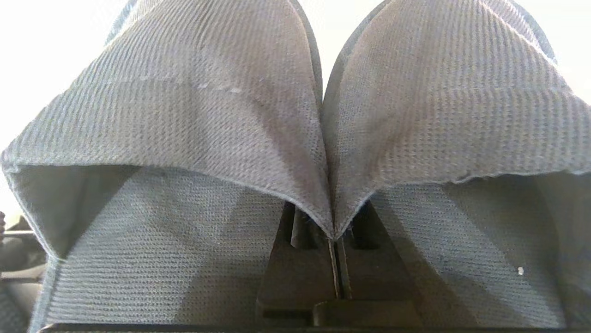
What is the distance between the camera and the surface at (91, 45)? [inches]
15.3 inches

What is the distance between the camera and the surface at (82, 54)? [inches]
15.5 inches

